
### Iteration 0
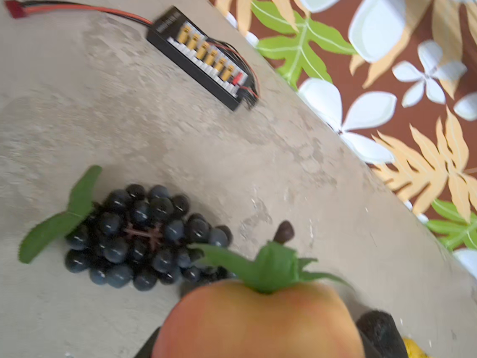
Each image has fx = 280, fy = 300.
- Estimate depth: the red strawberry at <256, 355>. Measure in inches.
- 2.3 inches.
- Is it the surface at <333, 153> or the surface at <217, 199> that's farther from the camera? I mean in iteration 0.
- The surface at <333, 153>.

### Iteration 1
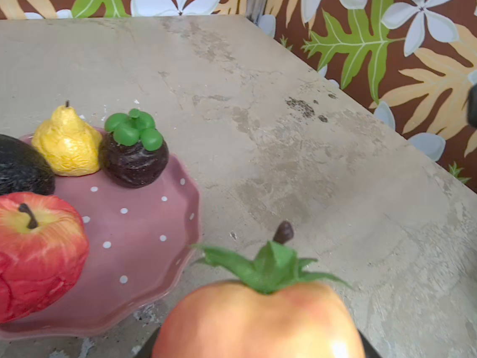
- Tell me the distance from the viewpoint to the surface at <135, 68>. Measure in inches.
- 17.6 inches.
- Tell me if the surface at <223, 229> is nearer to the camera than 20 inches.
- Yes.
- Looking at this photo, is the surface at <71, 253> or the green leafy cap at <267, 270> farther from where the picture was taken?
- The surface at <71, 253>.
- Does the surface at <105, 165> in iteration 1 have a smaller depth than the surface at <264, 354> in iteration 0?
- No.
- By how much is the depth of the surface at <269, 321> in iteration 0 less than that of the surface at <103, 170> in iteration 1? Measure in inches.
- 9.1 inches.
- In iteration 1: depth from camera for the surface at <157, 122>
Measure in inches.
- 14.9 inches.
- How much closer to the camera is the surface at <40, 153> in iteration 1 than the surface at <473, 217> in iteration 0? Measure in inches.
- 11.9 inches.
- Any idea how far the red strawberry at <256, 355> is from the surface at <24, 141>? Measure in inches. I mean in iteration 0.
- 10.4 inches.
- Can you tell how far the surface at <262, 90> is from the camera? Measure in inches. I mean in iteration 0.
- 17.6 inches.
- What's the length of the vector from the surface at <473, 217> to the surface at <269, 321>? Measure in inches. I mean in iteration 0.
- 26.7 inches.
